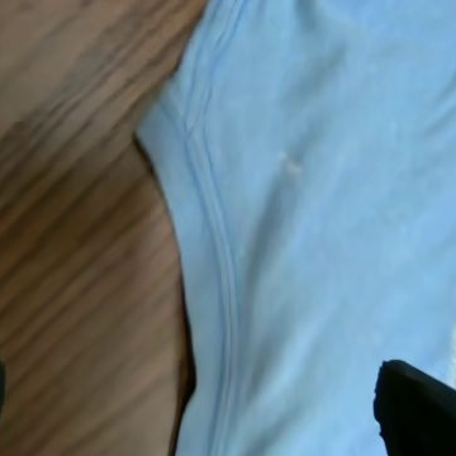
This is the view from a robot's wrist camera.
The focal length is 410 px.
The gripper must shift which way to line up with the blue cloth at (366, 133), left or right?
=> right
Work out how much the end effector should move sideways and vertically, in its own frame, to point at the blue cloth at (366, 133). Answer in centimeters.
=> right 7.4 and up 3.2
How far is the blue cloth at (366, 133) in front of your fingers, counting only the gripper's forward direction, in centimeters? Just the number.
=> 10.2
